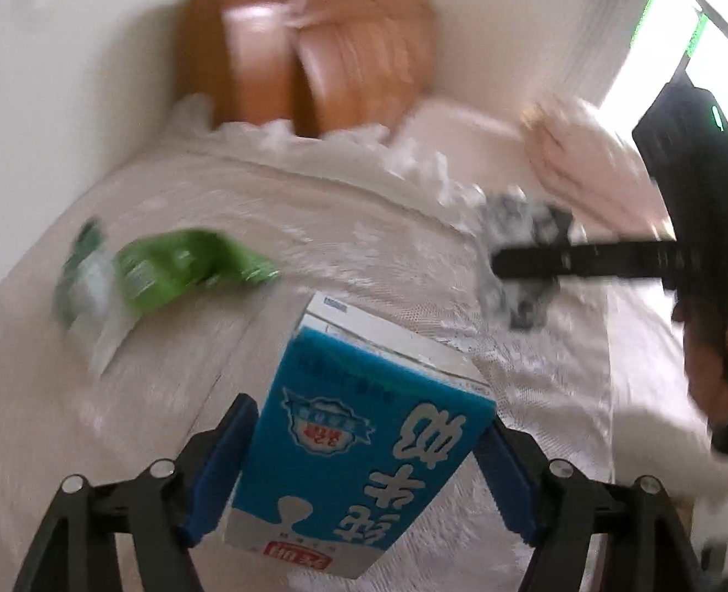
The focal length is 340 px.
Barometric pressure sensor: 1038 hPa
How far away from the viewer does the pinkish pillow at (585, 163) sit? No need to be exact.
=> The camera sees the pinkish pillow at (585, 163) at a depth of 971 mm.
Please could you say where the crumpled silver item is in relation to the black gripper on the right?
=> It is at the tip of that gripper's dark finger, on its left side.
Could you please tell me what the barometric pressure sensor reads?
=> 1038 hPa
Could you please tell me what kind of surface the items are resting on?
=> A pale, pinkish patterned cloth
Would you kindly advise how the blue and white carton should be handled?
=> Please grip it gently by its sides so that it isn't crushed.
